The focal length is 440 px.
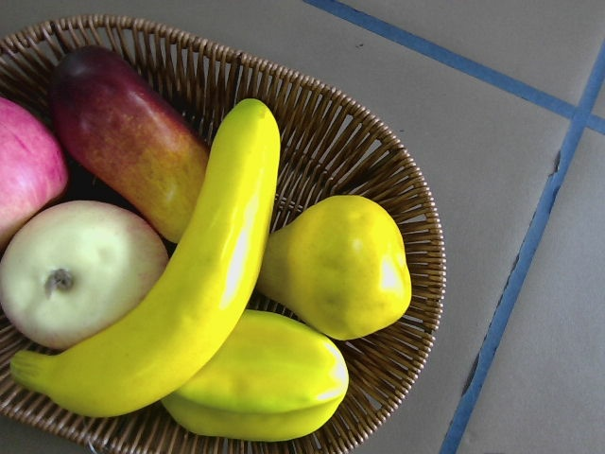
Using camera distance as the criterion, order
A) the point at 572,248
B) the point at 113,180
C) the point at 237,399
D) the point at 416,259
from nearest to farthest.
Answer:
1. the point at 237,399
2. the point at 113,180
3. the point at 416,259
4. the point at 572,248

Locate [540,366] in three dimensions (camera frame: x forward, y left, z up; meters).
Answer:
(0.290, -0.157, -0.094)

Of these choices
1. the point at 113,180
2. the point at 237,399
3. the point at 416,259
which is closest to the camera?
the point at 237,399

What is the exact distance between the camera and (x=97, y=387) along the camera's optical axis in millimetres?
194

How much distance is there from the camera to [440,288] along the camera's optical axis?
0.247m

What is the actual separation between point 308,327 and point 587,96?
25.3cm

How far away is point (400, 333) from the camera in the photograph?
0.255m

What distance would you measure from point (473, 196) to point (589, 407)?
0.160 meters

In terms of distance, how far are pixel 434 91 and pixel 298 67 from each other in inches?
3.71

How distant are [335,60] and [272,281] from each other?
0.526ft

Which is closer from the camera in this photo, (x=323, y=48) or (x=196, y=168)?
(x=196, y=168)

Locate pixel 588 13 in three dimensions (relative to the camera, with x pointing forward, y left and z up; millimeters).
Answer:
(306, -201, 149)

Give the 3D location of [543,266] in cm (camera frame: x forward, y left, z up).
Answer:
(29.4, -16.1, -2.7)

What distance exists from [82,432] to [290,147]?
19.7cm

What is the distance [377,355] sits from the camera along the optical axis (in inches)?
10.21

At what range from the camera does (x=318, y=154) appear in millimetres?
279

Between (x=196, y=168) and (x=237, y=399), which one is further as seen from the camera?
(x=196, y=168)

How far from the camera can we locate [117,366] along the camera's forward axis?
0.193 meters

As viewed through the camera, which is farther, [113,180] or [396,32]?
[396,32]

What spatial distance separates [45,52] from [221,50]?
0.342 feet

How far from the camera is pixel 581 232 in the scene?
0.296 m

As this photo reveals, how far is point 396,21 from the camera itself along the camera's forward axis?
0.988 ft

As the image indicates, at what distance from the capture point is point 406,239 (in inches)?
10.17
